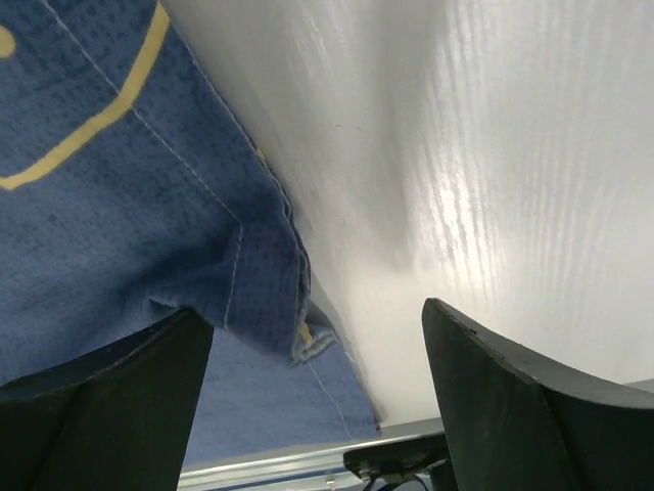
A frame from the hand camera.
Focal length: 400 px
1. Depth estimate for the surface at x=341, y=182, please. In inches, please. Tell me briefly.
Approximately 5.0in.
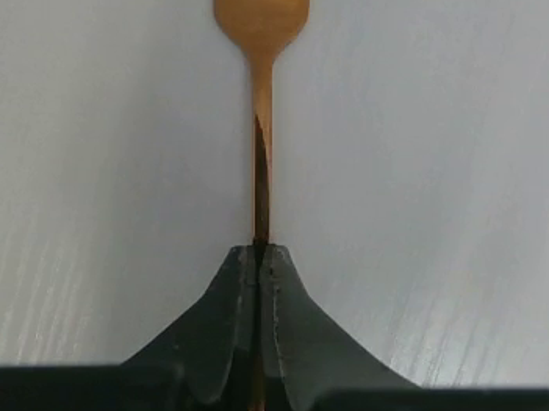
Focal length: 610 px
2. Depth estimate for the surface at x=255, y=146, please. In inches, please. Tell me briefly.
Approximately 5.8in.
